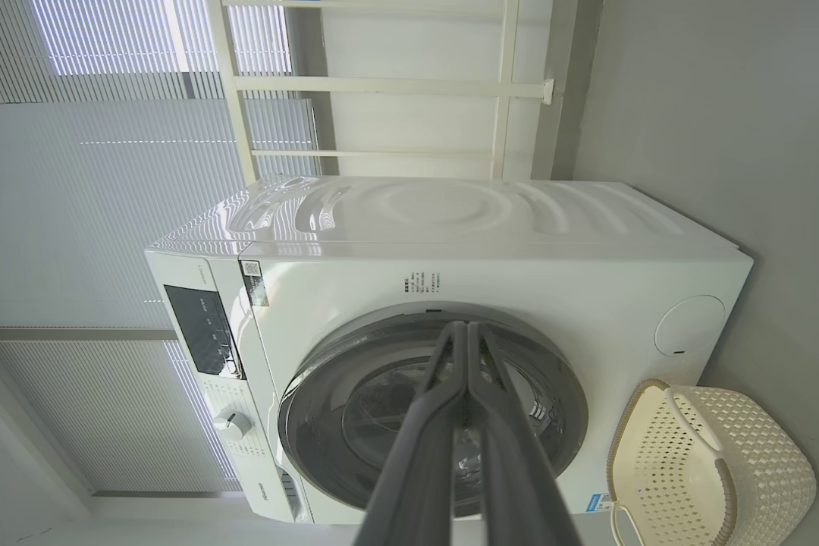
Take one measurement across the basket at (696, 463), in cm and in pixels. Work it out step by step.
True size ≈ 28.7 cm
Edge pixels: (608, 463), (809, 463)
Size in pixels = 809 - 608 = 201 px
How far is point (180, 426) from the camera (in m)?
1.737
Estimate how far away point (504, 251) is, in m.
0.462
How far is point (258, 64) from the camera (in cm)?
103.3
